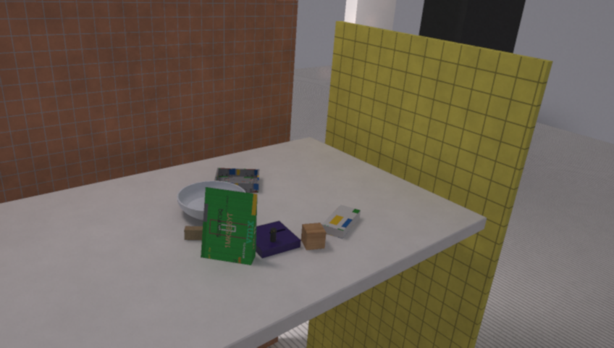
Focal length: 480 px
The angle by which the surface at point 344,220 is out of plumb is 90 deg.
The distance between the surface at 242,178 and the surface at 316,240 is 320 mm.
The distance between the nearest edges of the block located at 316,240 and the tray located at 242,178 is 208 mm.
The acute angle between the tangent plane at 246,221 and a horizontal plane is 77 deg.
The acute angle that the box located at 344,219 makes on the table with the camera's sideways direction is 65 deg.
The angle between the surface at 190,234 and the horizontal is 90 deg.
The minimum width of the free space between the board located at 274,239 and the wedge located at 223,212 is 7 mm.
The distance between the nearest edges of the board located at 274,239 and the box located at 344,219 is 62 mm.
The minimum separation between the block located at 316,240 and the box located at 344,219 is 22 mm.
